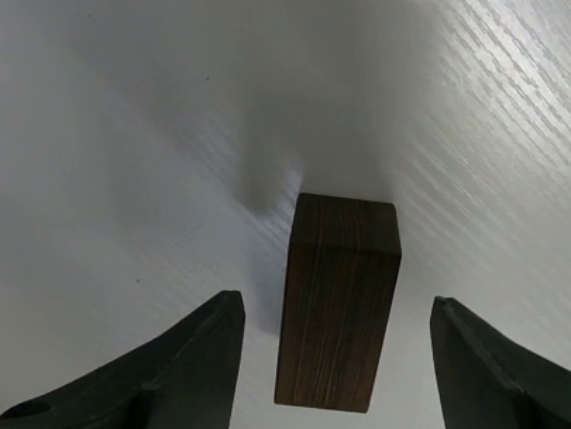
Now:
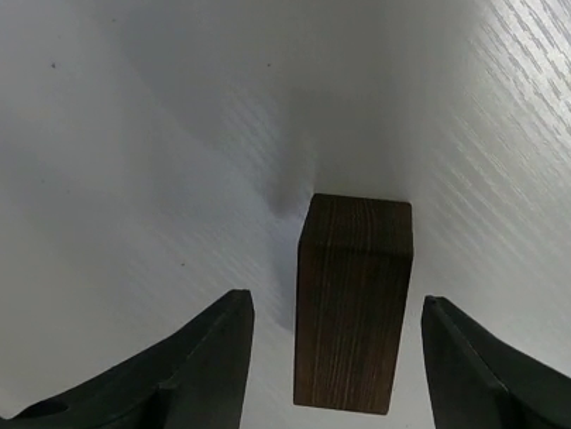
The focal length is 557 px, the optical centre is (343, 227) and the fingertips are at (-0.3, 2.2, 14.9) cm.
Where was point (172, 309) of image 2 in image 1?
[130, 328]
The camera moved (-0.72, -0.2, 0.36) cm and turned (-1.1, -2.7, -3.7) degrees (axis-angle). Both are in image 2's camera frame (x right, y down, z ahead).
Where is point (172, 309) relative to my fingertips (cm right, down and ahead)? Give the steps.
Match in image 1: (130, 328)
Lens distortion: small, but the parallax is too slight for a reliable depth
Estimated depth: about 19.1 cm
Right of the camera = (x - centre x) * depth / focal length = (172 - 343) * 19.1 / 557 = -5.9 cm
Down from the camera = (y - centre y) * depth / focal length = (309 - 227) * 19.1 / 557 = 2.8 cm
From the fingertips = (right, down, depth) - fingertips = (-5.9, 2.8, 19.1) - (-0.3, 2.2, 14.9) = (-5.6, 0.6, 4.2) cm
Between the fingers? no
